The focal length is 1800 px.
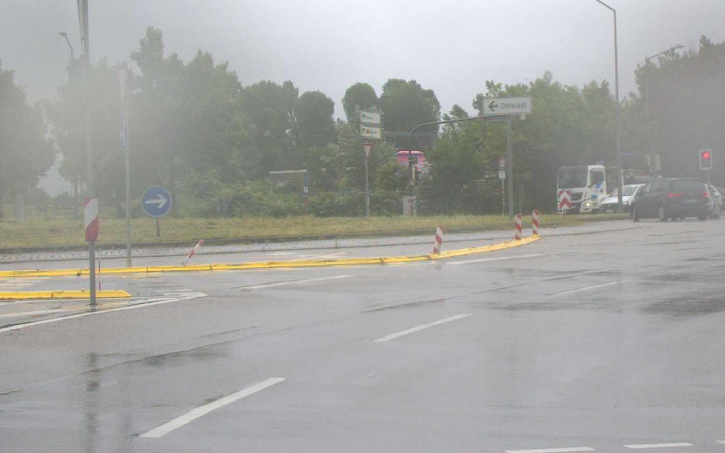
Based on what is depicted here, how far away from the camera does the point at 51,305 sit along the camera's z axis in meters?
20.9

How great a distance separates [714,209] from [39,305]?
4825 cm

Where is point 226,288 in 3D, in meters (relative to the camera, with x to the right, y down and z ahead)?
(-1.75, 0.79, 23.16)

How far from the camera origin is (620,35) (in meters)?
45.0

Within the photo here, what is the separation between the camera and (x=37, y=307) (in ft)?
68.4

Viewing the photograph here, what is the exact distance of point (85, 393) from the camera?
68.4ft

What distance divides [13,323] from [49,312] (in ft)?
4.80

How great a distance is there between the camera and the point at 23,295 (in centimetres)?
2200

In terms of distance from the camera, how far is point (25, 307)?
2091 cm

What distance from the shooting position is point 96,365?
21.0 metres

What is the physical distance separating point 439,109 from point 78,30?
25306 millimetres

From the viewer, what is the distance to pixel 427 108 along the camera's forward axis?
45.7m

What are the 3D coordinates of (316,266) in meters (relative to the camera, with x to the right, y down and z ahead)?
(-0.72, 0.62, 28.10)

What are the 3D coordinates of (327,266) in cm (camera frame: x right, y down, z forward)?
(-54, 62, 2809)

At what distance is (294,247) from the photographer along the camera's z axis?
3322 centimetres
